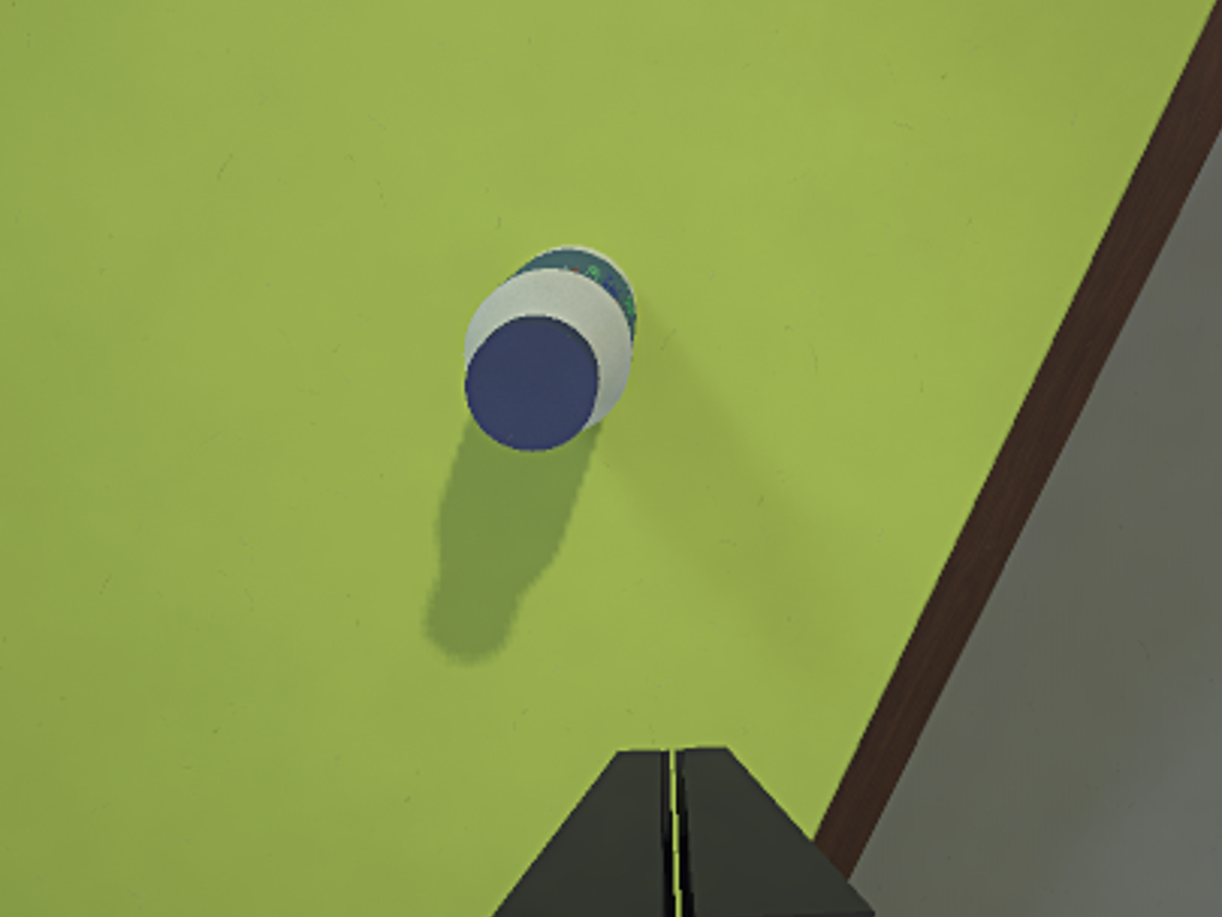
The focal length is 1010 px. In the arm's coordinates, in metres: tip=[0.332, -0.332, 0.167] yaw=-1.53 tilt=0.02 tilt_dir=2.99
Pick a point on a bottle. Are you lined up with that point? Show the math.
Bottle: pixel (544, 357)
Going straight down, the gripper lands at: (663, 436)
Offset right in the image ≈ -0.026 m
Offset up in the image ≈ 0.054 m
Image right, in the arm's axes = (cos(yaw), sin(yaw)) = (cos(-1.53), sin(-1.53)) = (0.041, -0.999)
Image up, in the arm's axes = (-sin(yaw), cos(yaw)) = (0.999, 0.041)
Move = offset right · image right + offset up · image up = -0.026 · (0.041, -0.999) + 0.054 · (0.999, 0.041) = (0.053, 0.028) m
New position = tip + move = (0.332, -0.332) + (0.053, 0.028) = (0.385, -0.304) m
Length of the move = √(0.053² + 0.028²) = 0.060 m
Lined up (within 0.02 m)? 0.060 ≥ 0.02, so no
